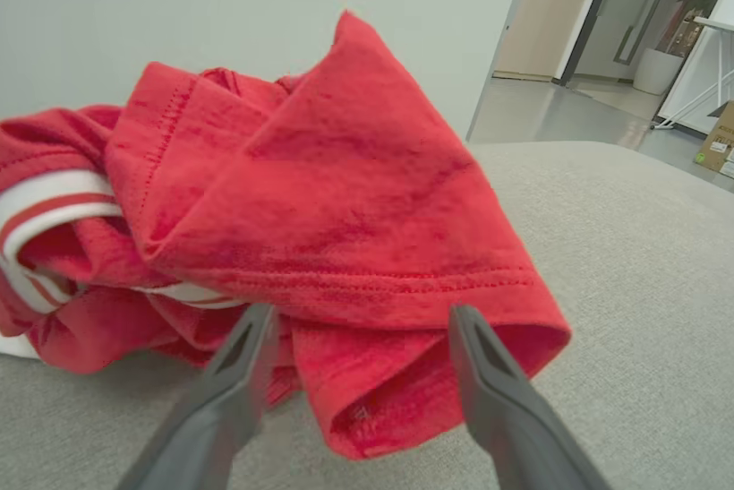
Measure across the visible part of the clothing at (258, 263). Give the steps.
Real size ~ 18.7 cm
Endpoints: (36, 350), (483, 176)
Size in pixels = sqrt((483 - 36)**2 + (350 - 176)**2) = 480 px
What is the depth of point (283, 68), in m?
0.709
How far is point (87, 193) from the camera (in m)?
0.144
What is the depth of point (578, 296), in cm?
33.7
